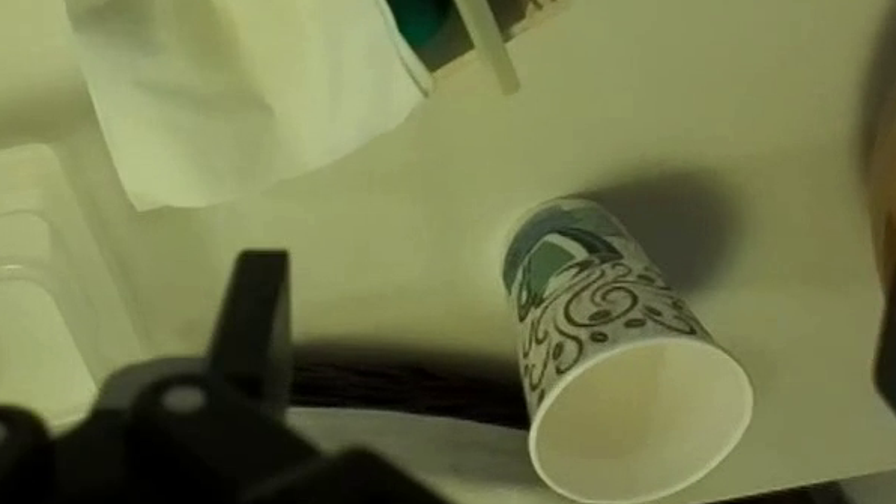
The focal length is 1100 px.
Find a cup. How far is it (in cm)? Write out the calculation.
Pixel: (630, 387)
Edges: (504, 258), (693, 484)
Span in the image = √((693 − 504)² + (484 − 258)²) = 295 px
True span ≈ 12.2 cm
Depth = focal length × true span ÷ span in the image = 1100 × 12.2 ÷ 295 = 45.5 cm
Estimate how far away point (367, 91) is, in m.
0.348
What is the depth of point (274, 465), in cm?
10.0
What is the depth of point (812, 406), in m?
0.608
